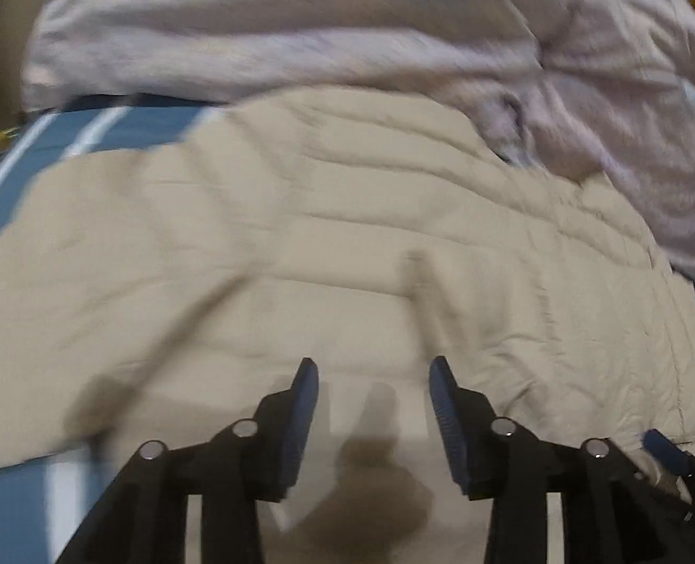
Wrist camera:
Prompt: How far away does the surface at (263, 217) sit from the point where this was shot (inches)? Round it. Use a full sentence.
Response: In camera coordinates, the surface at (263, 217) has a depth of 7 inches.

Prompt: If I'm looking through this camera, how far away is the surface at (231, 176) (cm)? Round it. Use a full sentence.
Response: The camera is separated from the surface at (231, 176) by 19 centimetres.

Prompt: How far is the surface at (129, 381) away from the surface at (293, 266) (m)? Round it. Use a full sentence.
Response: Measured in 3D, the distance from the surface at (129, 381) to the surface at (293, 266) is 0.10 metres.

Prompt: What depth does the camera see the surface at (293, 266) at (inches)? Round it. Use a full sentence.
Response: Measured from the camera, the surface at (293, 266) is 7 inches away.

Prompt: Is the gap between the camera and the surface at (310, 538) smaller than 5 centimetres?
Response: no

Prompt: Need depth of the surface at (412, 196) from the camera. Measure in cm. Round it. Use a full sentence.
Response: The distance from the camera to the surface at (412, 196) is 20 centimetres.

